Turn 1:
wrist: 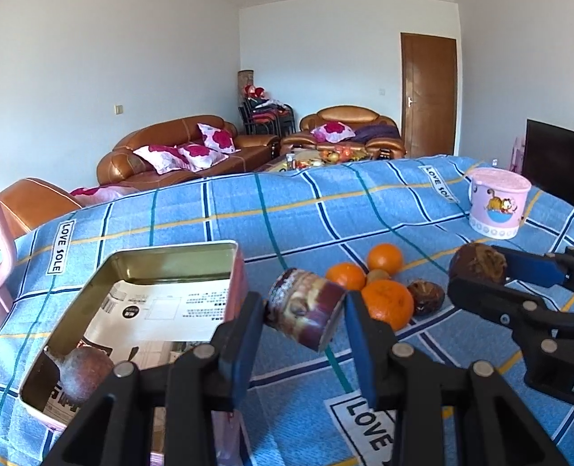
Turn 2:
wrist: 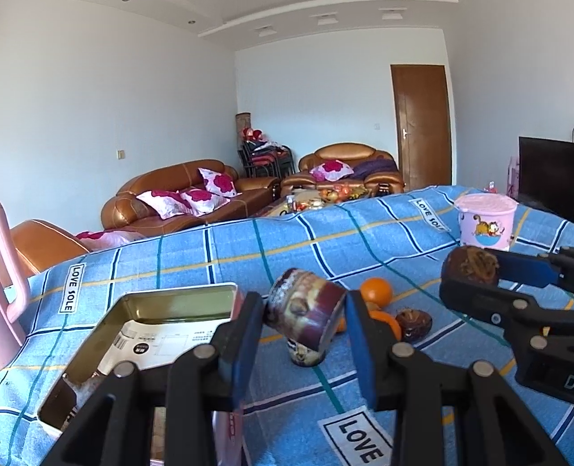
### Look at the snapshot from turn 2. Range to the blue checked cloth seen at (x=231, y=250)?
39.7 centimeters

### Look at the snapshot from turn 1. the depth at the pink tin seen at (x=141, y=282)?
27.6 centimeters

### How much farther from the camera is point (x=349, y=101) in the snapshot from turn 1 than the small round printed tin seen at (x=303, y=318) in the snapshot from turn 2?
360.2 centimeters

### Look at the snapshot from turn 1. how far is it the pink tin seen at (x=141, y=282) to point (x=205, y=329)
11.3 centimeters

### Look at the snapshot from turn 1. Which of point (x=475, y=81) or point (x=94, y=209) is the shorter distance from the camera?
point (x=94, y=209)

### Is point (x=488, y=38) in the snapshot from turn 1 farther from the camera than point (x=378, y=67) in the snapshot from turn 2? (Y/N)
N

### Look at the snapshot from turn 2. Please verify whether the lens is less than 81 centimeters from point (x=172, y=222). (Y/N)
N

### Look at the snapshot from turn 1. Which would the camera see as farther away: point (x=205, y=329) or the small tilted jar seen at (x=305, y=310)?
point (x=205, y=329)

